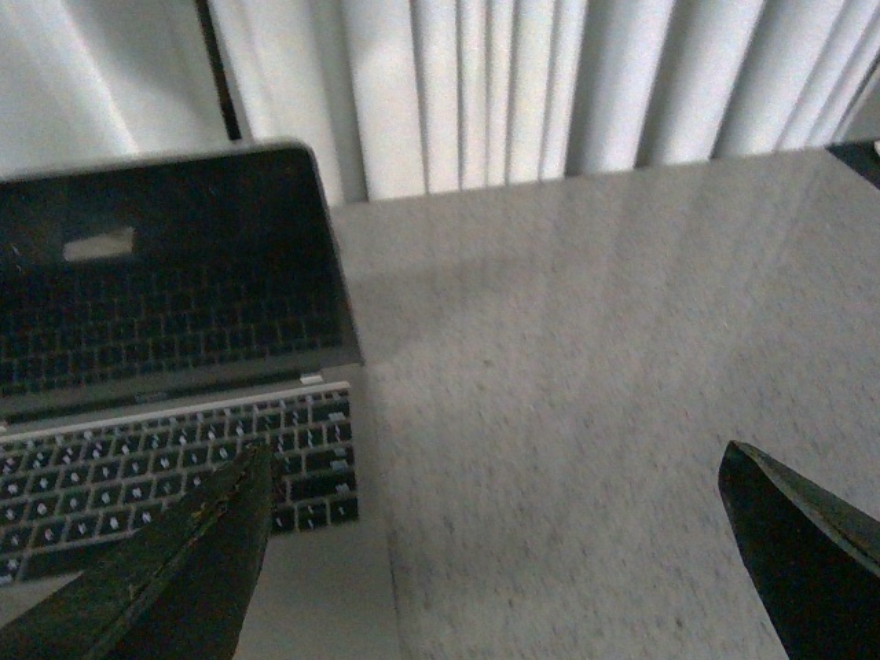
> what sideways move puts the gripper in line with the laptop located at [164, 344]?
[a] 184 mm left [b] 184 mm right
[a] 184 mm left
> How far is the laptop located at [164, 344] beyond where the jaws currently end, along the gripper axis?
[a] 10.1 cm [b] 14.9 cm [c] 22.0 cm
[c] 22.0 cm
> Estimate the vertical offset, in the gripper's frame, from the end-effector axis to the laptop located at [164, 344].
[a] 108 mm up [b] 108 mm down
[b] 108 mm down
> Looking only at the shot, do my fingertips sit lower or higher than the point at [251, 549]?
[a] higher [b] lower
[a] higher
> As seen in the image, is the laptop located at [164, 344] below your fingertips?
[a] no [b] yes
[a] no
